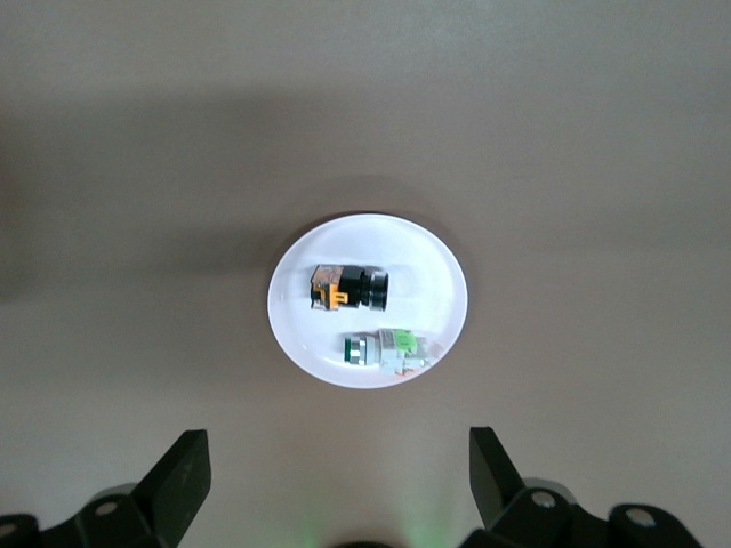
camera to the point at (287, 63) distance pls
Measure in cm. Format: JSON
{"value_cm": 33.2}
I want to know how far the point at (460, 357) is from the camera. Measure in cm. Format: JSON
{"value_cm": 45.9}
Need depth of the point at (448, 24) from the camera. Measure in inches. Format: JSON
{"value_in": 12.8}
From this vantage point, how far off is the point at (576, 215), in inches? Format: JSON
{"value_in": 15.6}
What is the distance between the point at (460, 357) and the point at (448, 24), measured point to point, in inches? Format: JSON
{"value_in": 12.0}
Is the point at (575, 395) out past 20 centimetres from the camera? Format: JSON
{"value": true}
